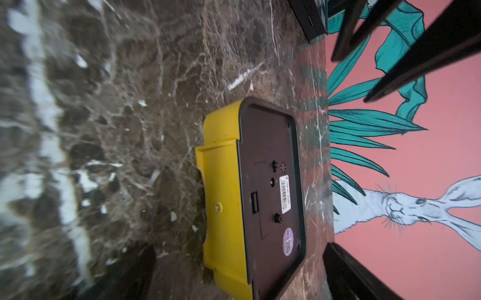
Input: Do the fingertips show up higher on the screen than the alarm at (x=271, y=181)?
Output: No.
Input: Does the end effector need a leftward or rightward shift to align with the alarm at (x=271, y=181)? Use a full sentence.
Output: Compared with the jaws, the alarm at (x=271, y=181) is off to the right.
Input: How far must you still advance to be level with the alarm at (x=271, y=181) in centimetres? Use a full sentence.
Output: Along where the gripper points, the separation between its tips and the alarm at (x=271, y=181) is 5.7cm.
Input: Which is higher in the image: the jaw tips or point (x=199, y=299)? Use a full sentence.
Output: The jaw tips are higher in the image.
